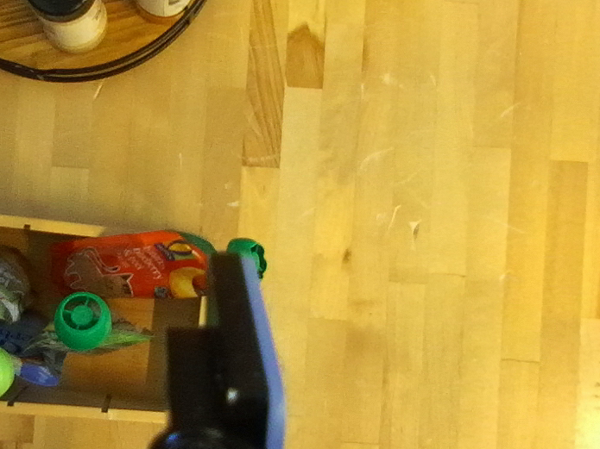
est. distance the round spice rack at (10, 34) to the spot at pixel (68, 422) - 28.6 centimeters
depth of the spot at pixel (312, 41) - 68.5 centimeters
the round spice rack at (10, 34) z distance from camera - 62.4 centimeters
depth of the spot at pixel (530, 200) - 70.7 centimeters
the spot at pixel (68, 422) camera distance - 64.8 centimeters
the spot at pixel (92, 213) camera distance - 65.6 centimeters
